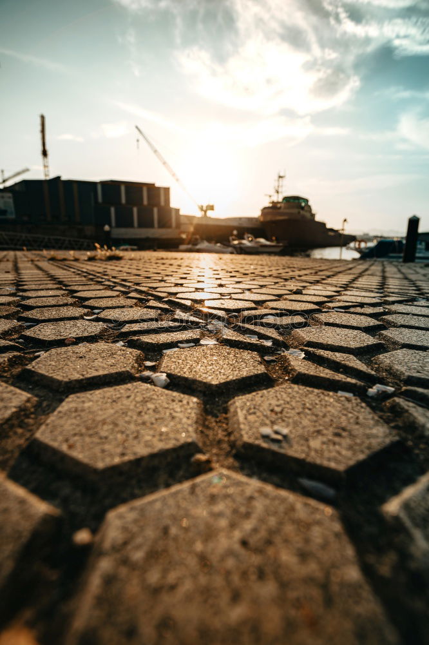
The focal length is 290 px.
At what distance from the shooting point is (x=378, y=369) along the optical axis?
1256mm

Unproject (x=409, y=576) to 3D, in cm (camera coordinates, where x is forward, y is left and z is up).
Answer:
(45, -30, -39)

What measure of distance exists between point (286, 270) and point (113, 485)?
6223 mm

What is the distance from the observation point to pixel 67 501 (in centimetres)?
58

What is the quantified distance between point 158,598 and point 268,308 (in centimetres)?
214

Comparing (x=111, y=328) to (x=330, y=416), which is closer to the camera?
(x=330, y=416)

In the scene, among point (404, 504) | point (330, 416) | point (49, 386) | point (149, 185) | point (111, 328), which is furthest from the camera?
point (149, 185)

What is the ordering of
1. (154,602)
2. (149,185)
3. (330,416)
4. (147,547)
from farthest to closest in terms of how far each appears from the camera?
(149,185) → (330,416) → (147,547) → (154,602)

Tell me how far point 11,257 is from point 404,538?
37.3 ft

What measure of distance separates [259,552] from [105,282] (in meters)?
3.87

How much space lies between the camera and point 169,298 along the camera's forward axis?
2.79 m

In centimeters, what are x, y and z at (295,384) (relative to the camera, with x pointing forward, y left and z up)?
(110, -30, -23)

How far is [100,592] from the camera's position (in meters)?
0.40

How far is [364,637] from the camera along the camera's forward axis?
37cm

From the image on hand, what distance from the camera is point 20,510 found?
52 cm

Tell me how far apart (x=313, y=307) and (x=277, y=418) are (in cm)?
180

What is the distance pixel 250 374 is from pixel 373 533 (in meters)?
0.65

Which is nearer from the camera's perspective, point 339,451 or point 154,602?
point 154,602

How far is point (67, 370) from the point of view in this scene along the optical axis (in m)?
1.12

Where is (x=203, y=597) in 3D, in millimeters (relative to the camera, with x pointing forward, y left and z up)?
(399, 15, -377)

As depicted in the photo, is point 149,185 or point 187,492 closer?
point 187,492

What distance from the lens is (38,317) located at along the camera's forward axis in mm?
1941

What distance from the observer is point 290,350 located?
1501 millimetres
